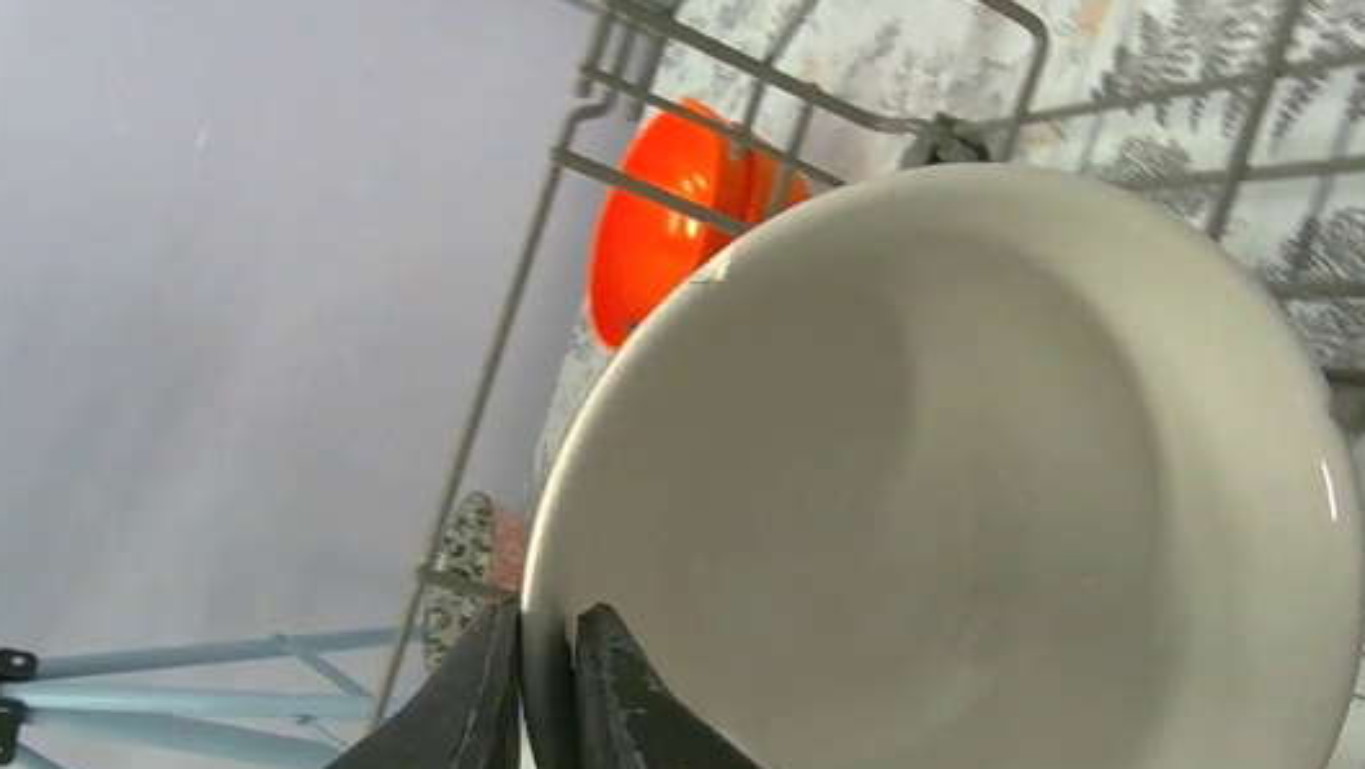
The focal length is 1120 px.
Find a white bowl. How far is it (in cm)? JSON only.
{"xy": [950, 507], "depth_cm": 17.3}
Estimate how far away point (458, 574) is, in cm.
74.2
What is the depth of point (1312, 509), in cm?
14.5
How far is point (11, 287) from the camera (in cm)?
72.3
